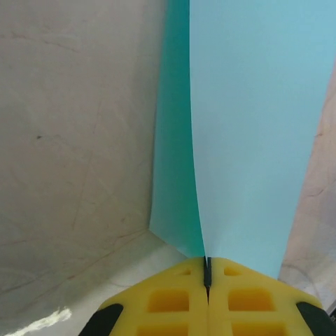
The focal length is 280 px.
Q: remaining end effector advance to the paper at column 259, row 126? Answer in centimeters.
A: 4.5cm.
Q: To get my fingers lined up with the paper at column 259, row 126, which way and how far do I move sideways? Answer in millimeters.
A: 22mm right.
